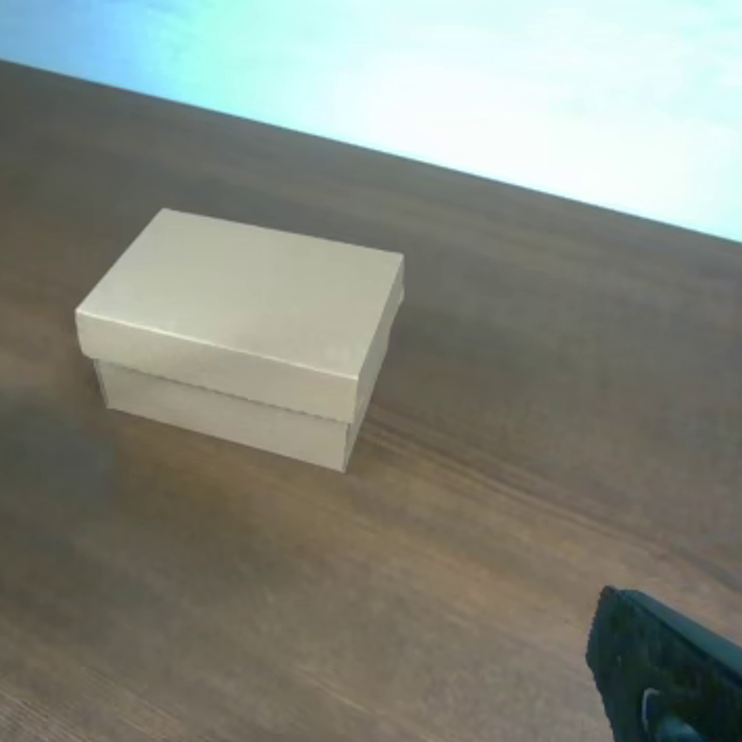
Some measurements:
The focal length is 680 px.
* **the box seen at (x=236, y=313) distance from fingertips:** 366 millimetres
